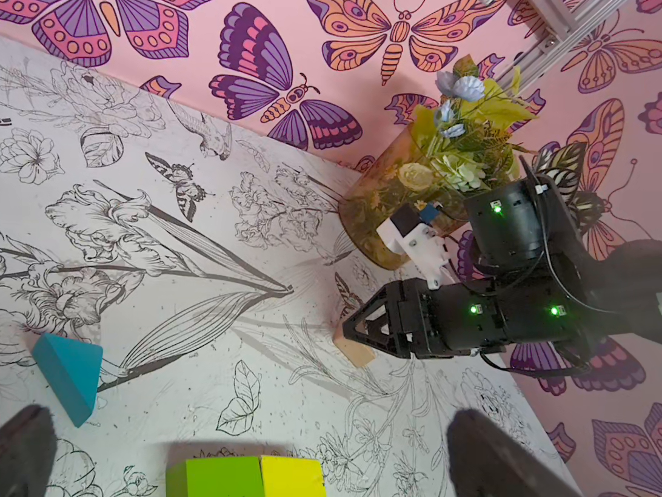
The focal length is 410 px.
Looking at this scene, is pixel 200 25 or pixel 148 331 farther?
pixel 200 25

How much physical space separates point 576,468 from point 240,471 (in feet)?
2.215

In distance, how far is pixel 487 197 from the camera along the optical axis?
14.82 inches

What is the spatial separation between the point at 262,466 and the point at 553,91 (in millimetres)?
808

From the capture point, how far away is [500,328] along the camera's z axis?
0.392 metres

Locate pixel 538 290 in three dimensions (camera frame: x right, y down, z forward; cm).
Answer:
(16.2, 2.9, 37.6)

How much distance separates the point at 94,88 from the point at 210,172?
0.169 m

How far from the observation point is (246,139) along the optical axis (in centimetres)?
61.8

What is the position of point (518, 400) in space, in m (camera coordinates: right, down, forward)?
(0.287, 0.222, 0.754)

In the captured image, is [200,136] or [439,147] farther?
[439,147]

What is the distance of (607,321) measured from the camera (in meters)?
0.346

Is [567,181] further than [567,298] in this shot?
Yes

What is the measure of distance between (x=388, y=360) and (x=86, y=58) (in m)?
0.534

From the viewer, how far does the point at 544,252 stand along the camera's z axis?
0.365m

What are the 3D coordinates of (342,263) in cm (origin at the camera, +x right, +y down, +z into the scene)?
(0.9, 1.8, 61.0)

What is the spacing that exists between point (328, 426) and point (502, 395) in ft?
1.324

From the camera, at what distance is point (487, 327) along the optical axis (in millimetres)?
397

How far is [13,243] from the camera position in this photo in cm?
28.2

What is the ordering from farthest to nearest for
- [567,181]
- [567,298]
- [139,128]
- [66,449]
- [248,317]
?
[567,181]
[139,128]
[248,317]
[567,298]
[66,449]

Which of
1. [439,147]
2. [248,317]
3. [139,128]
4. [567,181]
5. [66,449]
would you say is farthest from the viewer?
[439,147]

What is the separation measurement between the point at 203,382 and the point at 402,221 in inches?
10.11

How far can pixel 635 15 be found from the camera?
74.9 centimetres

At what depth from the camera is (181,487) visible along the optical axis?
27.0cm
